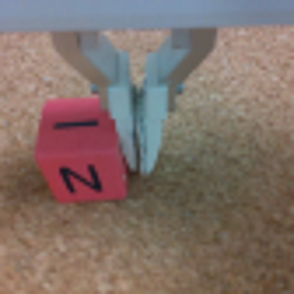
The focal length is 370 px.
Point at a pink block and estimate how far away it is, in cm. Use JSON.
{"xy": [78, 155], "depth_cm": 14.4}
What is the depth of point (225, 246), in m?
0.163
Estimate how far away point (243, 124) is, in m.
0.207
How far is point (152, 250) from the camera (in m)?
0.163
